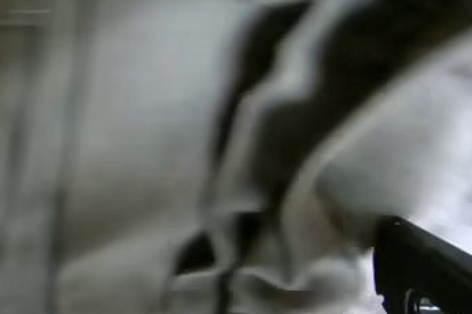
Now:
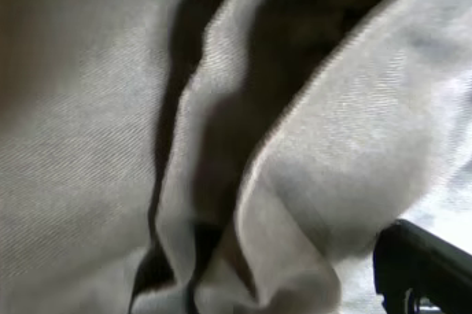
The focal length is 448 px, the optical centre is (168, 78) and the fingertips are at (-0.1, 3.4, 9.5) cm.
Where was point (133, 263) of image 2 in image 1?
[173, 248]
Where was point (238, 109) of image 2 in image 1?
[295, 116]
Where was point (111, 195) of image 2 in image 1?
[168, 183]
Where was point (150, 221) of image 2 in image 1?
[199, 208]
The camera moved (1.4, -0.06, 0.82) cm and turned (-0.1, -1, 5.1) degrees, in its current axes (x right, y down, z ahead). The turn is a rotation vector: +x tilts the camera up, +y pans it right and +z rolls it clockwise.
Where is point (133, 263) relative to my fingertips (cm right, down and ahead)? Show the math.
In image 1: (173, 248)
Lens distortion: small
With the camera's turn undone = (173, 248) rotated by (0.1, 1, -5.1) degrees = (196, 246)
Shift in x = 196 - 133 = 63 px
Pixels from centre = 196 - 168 = 28 px
Depth = (focal length · move right - pixels from centre · move ahead) / shift = (448 · 1.4 - 28 · 0.82) / 63 = (627.2 - 22.96) / 63 = 604.24 / 63 = 9.6 cm
Right of the camera = (x - centre x) · depth / focal length = (133 - 168) · 9.6 / 448 = -0.8 cm
Down from the camera = (y - centre y) · depth / focal length = (263 - 78) · 9.6 / 448 = 4.0 cm
Offset = (right, down, depth) - fingertips = (-0.8, 4.0, 9.6) - (-0.1, 3.4, 9.5) = (-0.7, 0.6, 0.1) cm
Is that point where the fingertips would close? yes
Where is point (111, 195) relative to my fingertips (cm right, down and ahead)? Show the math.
In image 1: (168, 183)
Lens distortion: small
With the camera's turn undone = (168, 183) rotated by (0.1, 1, -5.1) degrees = (185, 181)
Shift in x = 185 - 111 = 74 px
Pixels from centre = 185 - 168 = 17 px
Depth = (focal length · move right - pixels from centre · move ahead) / shift = (448 · 1.4 - 17 · 0.82) / 74 = (627.2 - 13.94) / 74 = 613.26 / 74 = 8.3 cm
Right of the camera = (x - centre x) · depth / focal length = (111 - 168) · 8.3 / 448 = -1.1 cm
Down from the camera = (y - centre y) · depth / focal length = (195 - 78) · 8.3 / 448 = 2.2 cm
Offset = (right, down, depth) - fingertips = (-1.1, 2.2, 8.3) - (-0.1, 3.4, 9.5) = (-1.0, -1.2, -1.2) cm
Is that point where the fingertips would close? maybe
